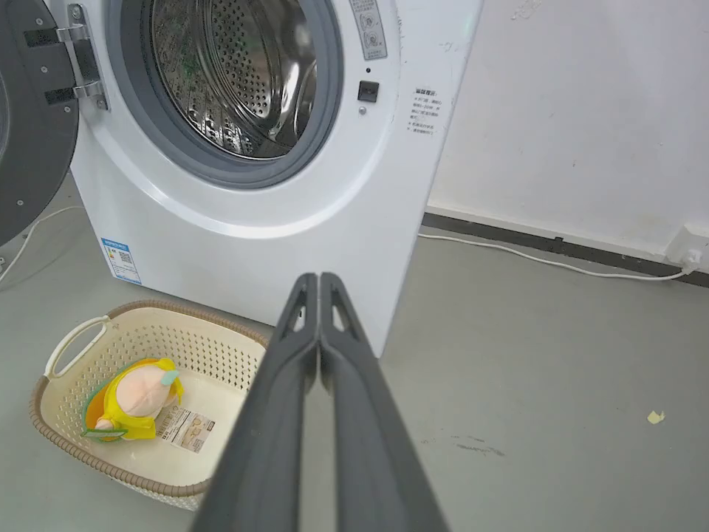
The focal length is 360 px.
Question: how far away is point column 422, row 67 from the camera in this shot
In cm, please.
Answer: 37.9 cm

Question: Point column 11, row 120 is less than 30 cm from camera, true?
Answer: no

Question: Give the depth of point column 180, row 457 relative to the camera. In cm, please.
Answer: 52.0 cm

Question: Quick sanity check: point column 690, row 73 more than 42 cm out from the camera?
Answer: yes

